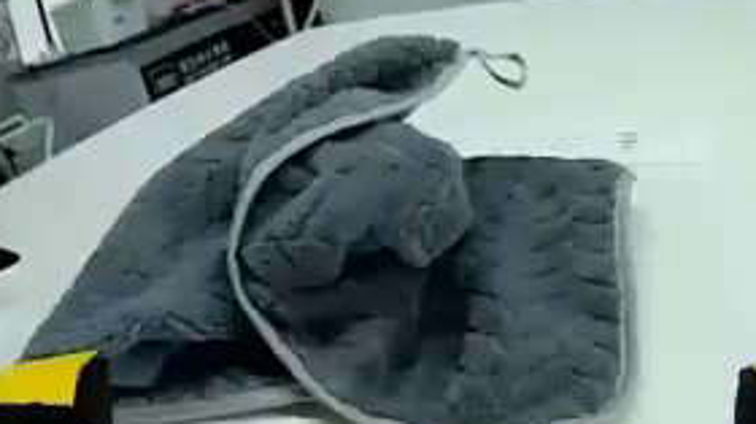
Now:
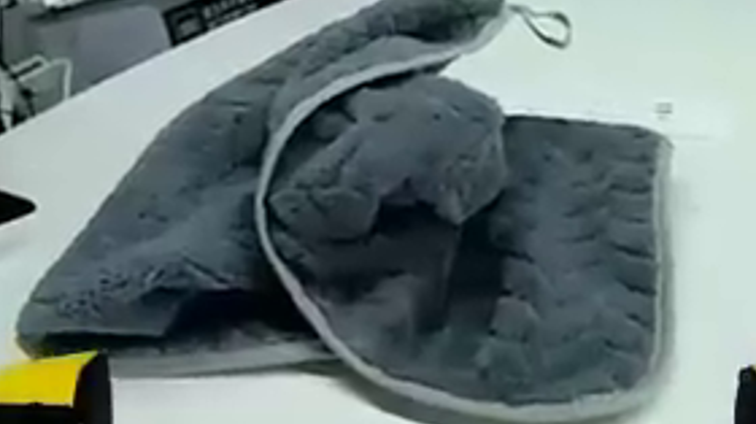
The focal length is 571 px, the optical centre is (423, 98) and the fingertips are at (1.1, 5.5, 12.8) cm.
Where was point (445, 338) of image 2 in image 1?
[419, 375]
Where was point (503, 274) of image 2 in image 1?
[469, 312]
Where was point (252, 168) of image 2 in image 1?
[225, 223]
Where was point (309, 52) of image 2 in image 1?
[274, 109]
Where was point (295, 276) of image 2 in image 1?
[271, 324]
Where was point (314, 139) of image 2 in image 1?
[282, 191]
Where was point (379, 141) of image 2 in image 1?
[342, 193]
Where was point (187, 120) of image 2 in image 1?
[164, 178]
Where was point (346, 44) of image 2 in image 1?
[308, 99]
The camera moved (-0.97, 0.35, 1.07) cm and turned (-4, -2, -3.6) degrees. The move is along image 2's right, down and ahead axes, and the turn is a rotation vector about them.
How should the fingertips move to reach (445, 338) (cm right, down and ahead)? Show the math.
Match in image 1: (419, 375)
Lens distortion: too large to triangulate
Depth by eye ≈ 19.9 cm
Right of the camera ≈ 0.8 cm
Down from the camera ≈ 8.9 cm
Offset = (right, down, depth) - fingertips = (0.8, 8.9, 19.9) - (1.1, 5.5, 12.8) = (-0.3, 3.4, 7.1) cm
Would the fingertips close on that exact spot? no
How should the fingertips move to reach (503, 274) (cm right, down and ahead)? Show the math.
Match in image 1: (469, 312)
Lens distortion: too large to triangulate
Depth by eye ≈ 21.3 cm
Right of the camera ≈ 3.1 cm
Down from the camera ≈ 6.8 cm
Offset = (right, down, depth) - fingertips = (3.1, 6.8, 21.3) - (1.1, 5.5, 12.8) = (2.0, 1.3, 8.5) cm
Would the fingertips close on that exact spot? no
